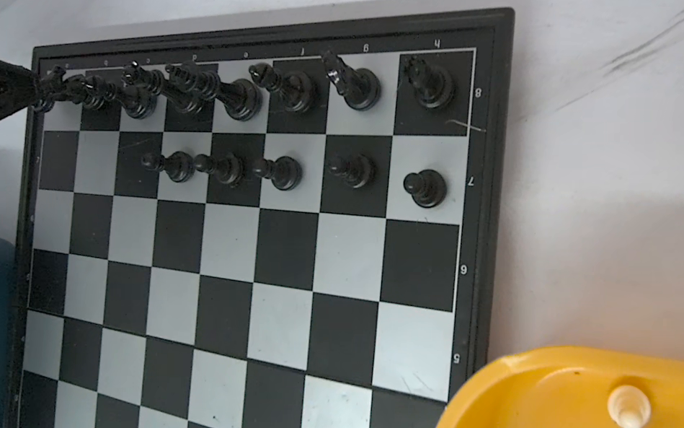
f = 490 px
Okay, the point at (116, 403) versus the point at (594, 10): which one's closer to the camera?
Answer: Checking the point at (116, 403) against the point at (594, 10), the one with less depth is the point at (594, 10).
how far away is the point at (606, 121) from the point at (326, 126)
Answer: Between the point at (326, 126) and the point at (606, 121), the distance is 12.8 centimeters.
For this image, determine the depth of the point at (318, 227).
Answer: In this image, the depth of the point at (318, 227) is roughly 23.9 centimeters.
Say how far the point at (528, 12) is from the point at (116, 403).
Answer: Measured point to point, the point at (528, 12) and the point at (116, 403) are 29.6 centimeters apart.
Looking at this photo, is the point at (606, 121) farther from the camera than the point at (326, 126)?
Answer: No
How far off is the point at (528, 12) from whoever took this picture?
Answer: From the lens, the point at (528, 12) is about 21.2 centimeters away.
